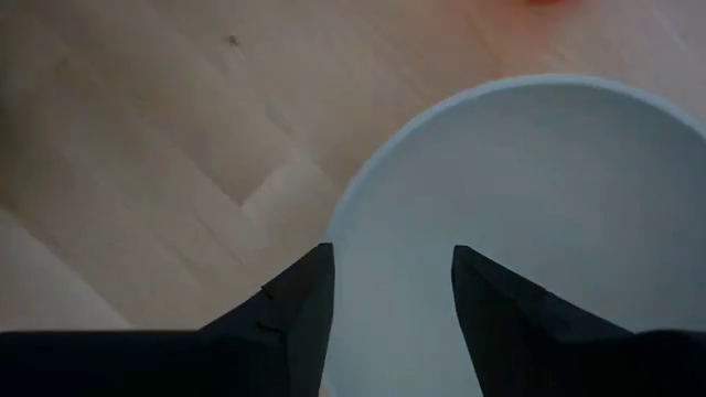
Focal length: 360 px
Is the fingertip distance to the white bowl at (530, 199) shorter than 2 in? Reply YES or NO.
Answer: NO
